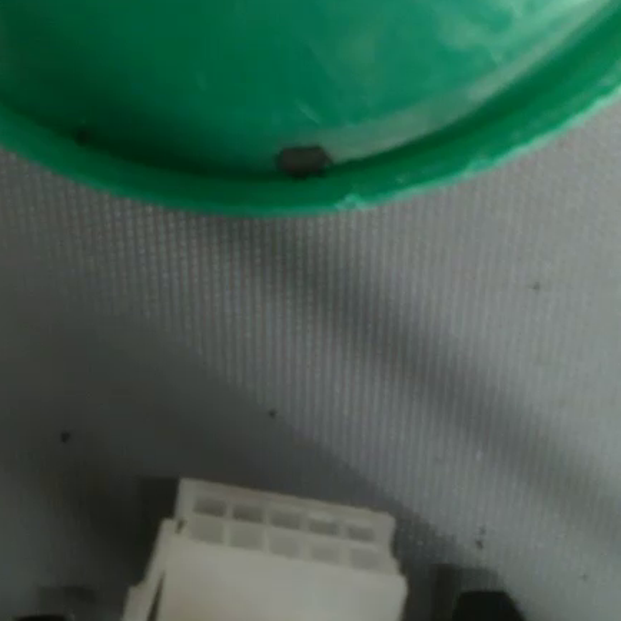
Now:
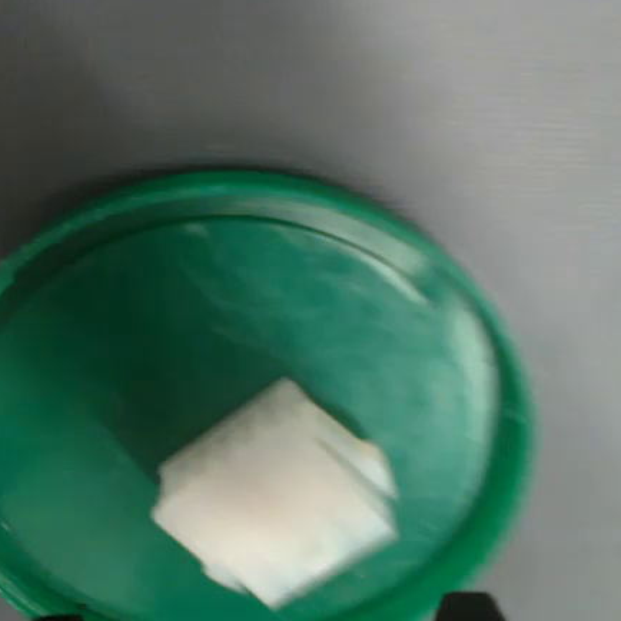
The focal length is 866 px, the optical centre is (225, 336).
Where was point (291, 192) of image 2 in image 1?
out of view
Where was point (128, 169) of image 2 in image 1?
out of view
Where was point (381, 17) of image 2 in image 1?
out of view
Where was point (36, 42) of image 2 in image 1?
out of view
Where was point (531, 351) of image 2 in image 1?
out of view
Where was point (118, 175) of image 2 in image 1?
out of view
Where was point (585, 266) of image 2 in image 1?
out of view
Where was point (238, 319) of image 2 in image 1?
out of view
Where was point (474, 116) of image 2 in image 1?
out of view
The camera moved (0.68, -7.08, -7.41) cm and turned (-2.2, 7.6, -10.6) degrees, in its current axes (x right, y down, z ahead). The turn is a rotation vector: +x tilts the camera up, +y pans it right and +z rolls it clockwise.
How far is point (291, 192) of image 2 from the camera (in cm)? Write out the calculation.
In image 1: out of view, so can't triangulate
Depth ≈ 11.1 cm
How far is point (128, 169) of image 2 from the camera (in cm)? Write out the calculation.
In image 1: out of view, so can't triangulate
Depth ≈ 11.5 cm
